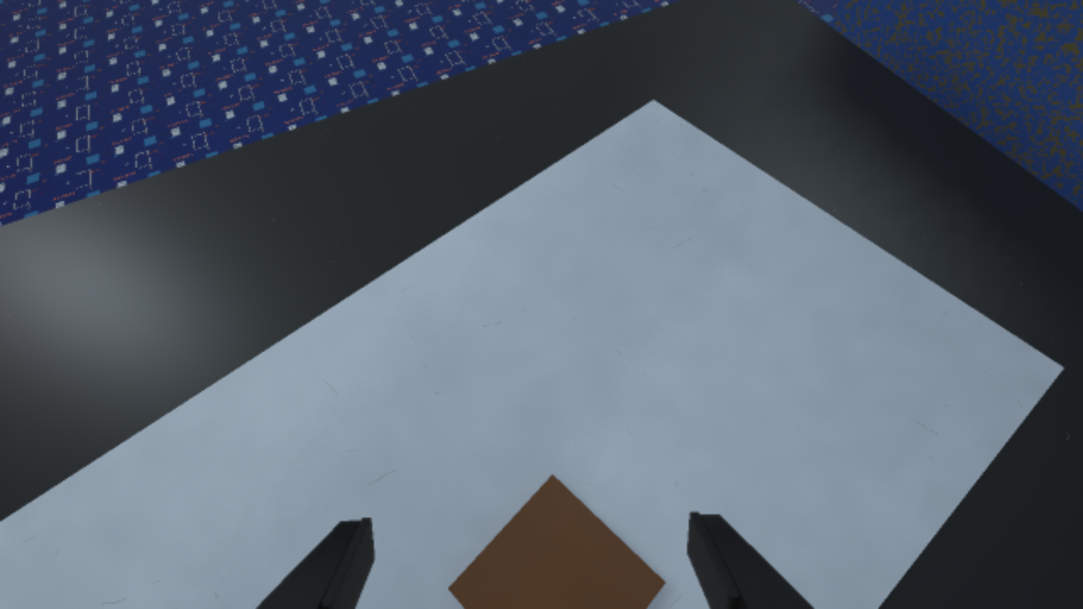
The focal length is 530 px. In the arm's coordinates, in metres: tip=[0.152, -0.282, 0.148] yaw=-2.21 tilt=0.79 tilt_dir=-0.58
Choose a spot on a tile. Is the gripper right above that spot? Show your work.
Tile: at (557, 562)
Where the gripper would land, going straight down: (551, 579)
Gap right in the image ~ 0.002 m
Gap up in the image ~ 0.007 m
Image right, in the arm's axes = (cos(yaw), sin(yaw)) = (cos(-2.21), sin(-2.21)) = (-0.597, -0.803)
Image up, in the arm's axes = (-sin(yaw), cos(yaw)) = (0.803, -0.597)
Move = gap right * image right + gap up * image up = 0.002 * (-0.597, -0.803) + 0.007 * (0.803, -0.597) = (0.004, -0.006) m
Goal = tip + move = (0.152, -0.282) + (0.004, -0.006) = (0.156, -0.288) m
Distance to move = sqrt(0.004**2 + (-0.006)**2) = 0.007 m
Lined up (within 0.02 m)? 0.007 < 0.02, so yes
